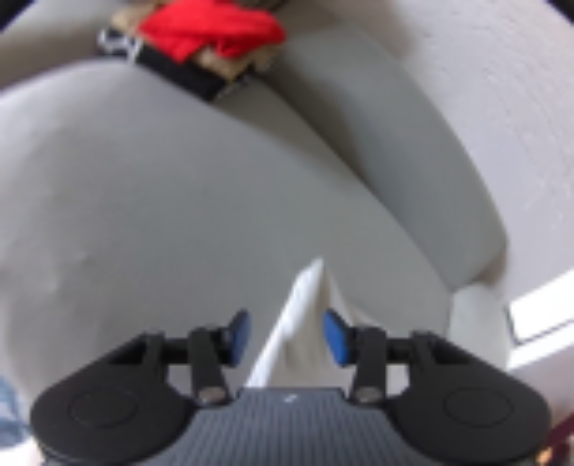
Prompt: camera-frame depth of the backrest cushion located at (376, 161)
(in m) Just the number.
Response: 0.57

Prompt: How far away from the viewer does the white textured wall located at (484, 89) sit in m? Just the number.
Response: 0.48

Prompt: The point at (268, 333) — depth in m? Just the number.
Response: 0.23

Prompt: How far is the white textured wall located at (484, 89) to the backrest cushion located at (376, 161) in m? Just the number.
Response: 0.41

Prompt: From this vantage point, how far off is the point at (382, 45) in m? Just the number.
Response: 0.52

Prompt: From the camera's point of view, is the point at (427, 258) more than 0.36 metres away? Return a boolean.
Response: True

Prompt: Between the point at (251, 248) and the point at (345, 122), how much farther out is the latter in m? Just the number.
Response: 0.27

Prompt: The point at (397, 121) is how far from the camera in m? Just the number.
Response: 0.53

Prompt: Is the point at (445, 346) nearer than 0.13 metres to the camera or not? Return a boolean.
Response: True

